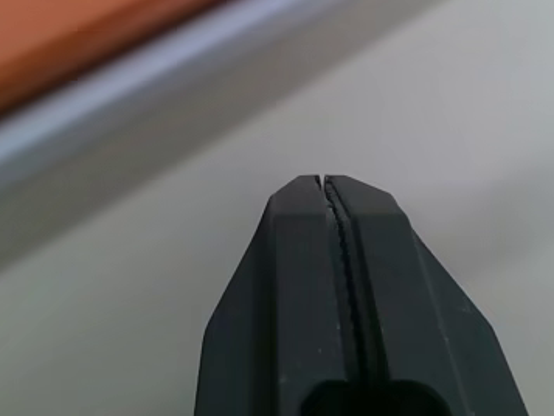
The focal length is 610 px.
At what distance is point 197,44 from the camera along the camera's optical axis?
10.3 cm

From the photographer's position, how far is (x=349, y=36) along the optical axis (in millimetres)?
119

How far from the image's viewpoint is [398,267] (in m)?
0.069

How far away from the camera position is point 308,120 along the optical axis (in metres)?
0.114

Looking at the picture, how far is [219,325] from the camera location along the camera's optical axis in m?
0.068

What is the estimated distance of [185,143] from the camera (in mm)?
106

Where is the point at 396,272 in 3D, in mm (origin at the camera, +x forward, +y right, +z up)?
(69, 13, -7)

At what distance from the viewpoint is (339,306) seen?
6.8 centimetres

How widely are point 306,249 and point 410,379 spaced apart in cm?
1.9

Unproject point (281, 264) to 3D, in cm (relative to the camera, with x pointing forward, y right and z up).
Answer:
(6.9, 0.1, -0.6)

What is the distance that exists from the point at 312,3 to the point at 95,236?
58 mm

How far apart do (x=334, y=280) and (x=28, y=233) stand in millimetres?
58

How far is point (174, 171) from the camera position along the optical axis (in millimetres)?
104

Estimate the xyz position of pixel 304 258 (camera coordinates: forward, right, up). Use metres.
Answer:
(0.071, 0.003, -0.006)

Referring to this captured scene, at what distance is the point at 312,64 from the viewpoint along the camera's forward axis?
0.379 feet
